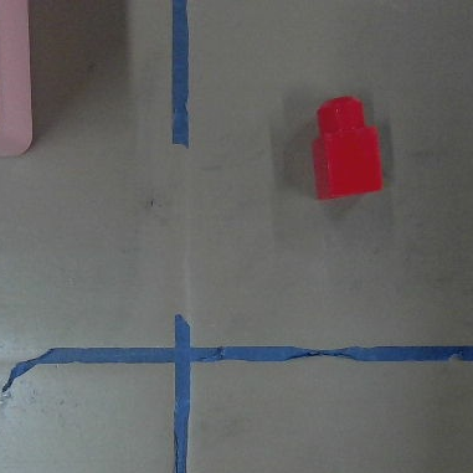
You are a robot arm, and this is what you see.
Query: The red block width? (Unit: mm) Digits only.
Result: 39
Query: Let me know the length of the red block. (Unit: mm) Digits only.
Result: 58
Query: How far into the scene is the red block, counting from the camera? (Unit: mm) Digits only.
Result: 329
